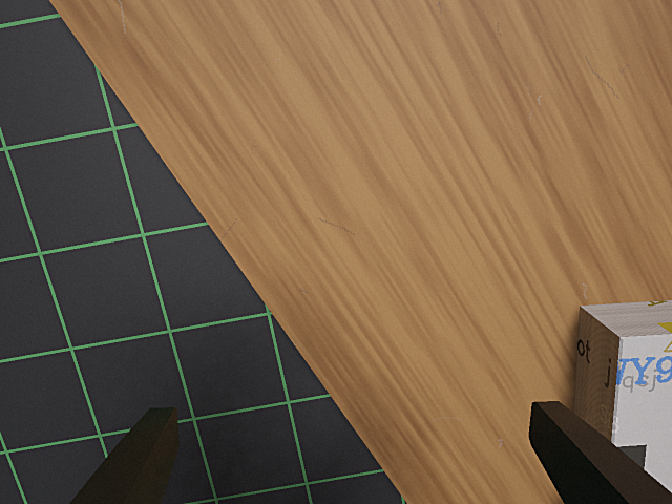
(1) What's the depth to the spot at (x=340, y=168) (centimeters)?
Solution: 23 centimetres.
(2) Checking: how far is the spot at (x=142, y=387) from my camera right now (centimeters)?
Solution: 25 centimetres.
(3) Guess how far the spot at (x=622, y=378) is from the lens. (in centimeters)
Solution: 22 centimetres.
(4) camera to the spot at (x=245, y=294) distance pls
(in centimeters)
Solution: 24 centimetres.
